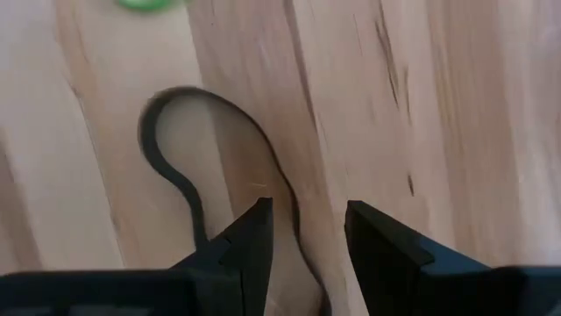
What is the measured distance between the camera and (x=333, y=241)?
124mm

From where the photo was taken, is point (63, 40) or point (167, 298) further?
point (63, 40)

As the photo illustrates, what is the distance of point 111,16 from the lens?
0.116 metres

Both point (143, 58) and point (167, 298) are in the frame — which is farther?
point (143, 58)

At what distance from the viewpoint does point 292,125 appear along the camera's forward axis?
120mm

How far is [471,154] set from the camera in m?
0.123

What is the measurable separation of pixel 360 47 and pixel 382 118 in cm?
3.1

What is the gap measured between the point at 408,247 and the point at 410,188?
0.063m

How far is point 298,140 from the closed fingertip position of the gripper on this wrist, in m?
0.029

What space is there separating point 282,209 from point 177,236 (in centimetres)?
4.8

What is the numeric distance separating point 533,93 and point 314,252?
116 millimetres

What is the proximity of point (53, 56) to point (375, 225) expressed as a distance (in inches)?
5.60

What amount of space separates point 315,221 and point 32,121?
128 millimetres

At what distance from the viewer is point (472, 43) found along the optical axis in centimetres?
11.9

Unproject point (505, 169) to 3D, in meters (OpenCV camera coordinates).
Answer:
(0.095, 0.005, 0.123)

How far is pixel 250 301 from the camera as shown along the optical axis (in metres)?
0.066

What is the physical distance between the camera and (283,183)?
0.122 meters

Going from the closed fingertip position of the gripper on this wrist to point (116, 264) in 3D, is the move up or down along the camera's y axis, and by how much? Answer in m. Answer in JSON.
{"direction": "down", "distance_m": 0.028}

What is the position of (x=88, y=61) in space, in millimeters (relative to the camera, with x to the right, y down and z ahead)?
(-84, -40, 118)

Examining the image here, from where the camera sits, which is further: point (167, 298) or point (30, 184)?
point (30, 184)

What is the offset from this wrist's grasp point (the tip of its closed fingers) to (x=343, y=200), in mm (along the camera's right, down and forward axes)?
(13, -1, 13)

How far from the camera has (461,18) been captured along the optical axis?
11.8cm

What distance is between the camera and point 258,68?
0.118m

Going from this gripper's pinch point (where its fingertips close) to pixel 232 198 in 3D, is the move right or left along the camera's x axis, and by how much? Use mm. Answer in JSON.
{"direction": "left", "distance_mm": 34}

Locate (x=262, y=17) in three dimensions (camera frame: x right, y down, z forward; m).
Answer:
(-0.010, -0.058, 0.117)
